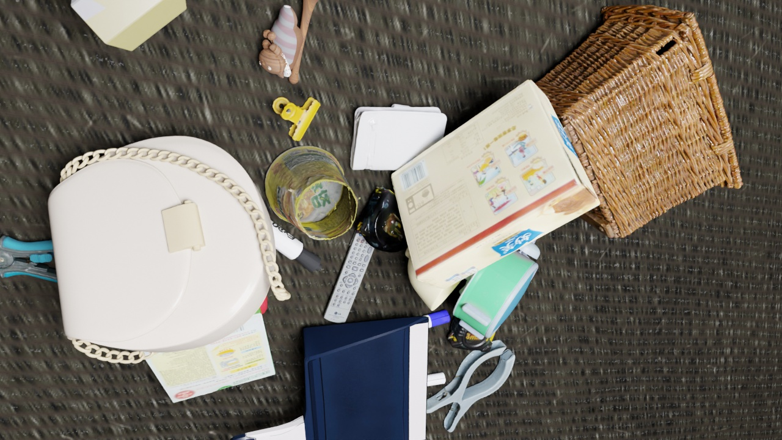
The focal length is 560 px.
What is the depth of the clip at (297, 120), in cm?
64.5
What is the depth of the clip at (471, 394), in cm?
87.6
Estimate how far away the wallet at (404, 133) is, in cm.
69.0
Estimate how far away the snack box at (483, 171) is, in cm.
63.2
